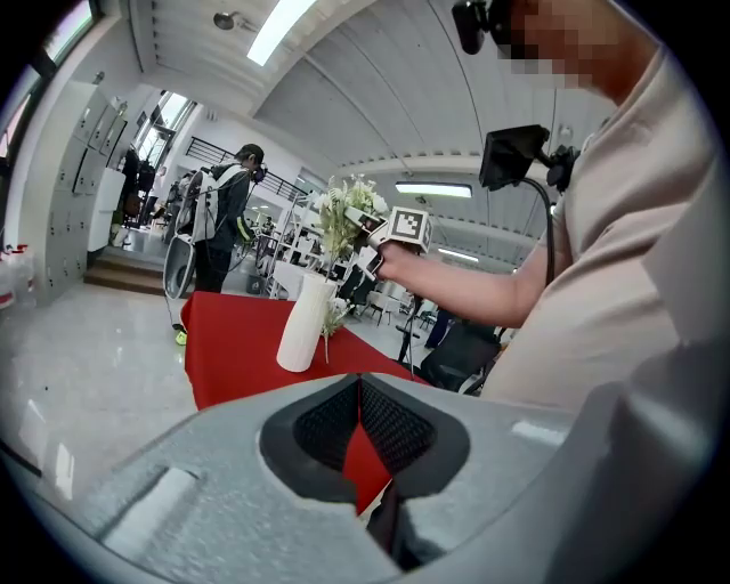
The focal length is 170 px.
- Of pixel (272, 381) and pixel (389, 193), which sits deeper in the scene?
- Farther: pixel (389, 193)
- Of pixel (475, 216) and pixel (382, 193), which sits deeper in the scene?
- Farther: pixel (382, 193)
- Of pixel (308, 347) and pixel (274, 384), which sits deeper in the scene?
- Farther: pixel (308, 347)
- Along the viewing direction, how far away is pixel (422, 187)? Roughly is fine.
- Maybe 2.2 m.
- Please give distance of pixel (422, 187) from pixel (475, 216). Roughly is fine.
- I'd say 1.6 m.
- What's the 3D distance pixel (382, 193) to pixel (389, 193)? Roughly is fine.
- approx 0.2 m
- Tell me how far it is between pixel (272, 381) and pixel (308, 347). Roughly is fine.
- ~0.1 m
